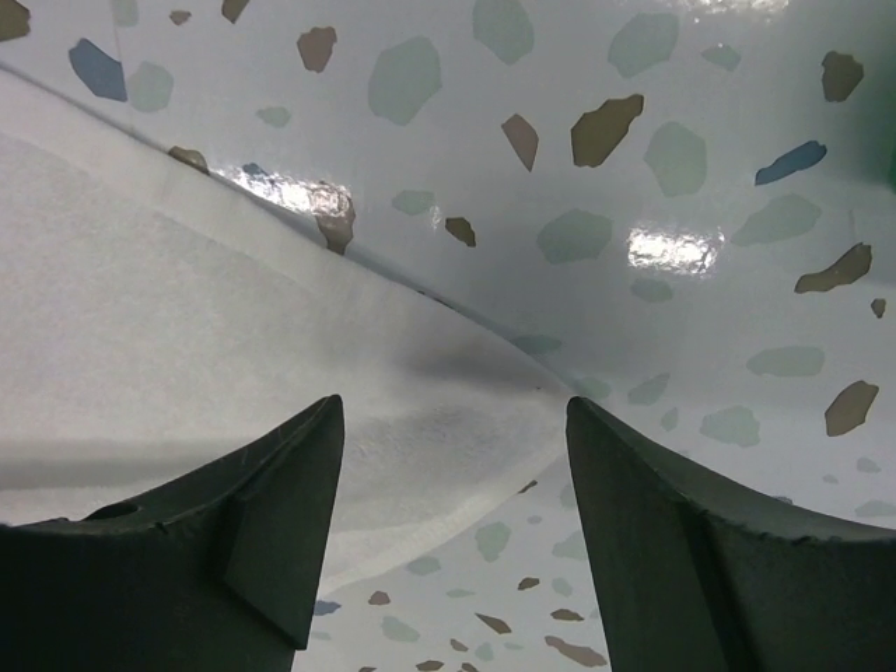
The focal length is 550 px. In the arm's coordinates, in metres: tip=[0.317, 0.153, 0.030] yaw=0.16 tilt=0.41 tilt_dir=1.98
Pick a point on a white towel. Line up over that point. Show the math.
White towel: pixel (172, 322)
Spot straight below the gripper: (463, 365)
Error right in the picture ≈ -0.094 m
Error up in the picture ≈ 0.010 m
Picture right, in the arm's axes = (cos(yaw), sin(yaw)) = (cos(0.16), sin(0.16)) = (0.987, 0.159)
Picture up, in the arm's axes = (-sin(yaw), cos(yaw)) = (-0.159, 0.987)
Move = error right * picture right + error up * picture up = -0.094 * (0.987, 0.159) + 0.010 * (-0.159, 0.987) = (-0.094, -0.005) m
New position = tip + move = (0.317, 0.153) + (-0.094, -0.005) = (0.223, 0.148) m
Distance to move = sqrt((-0.094)^2 + (-0.005)^2) = 0.094 m
Lined up before the move (within 0.02 m)? 0.094 >= 0.02, so no
